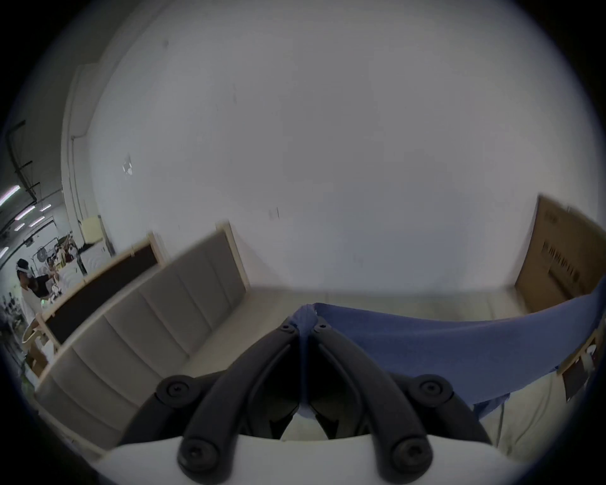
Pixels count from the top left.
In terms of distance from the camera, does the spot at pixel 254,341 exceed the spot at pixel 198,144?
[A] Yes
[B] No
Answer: B
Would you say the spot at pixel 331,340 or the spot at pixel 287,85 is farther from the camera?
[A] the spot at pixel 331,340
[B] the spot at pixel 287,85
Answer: B
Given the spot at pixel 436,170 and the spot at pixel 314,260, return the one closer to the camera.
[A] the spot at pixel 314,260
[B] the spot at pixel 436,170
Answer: B
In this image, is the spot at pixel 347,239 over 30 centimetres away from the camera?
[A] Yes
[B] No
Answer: A
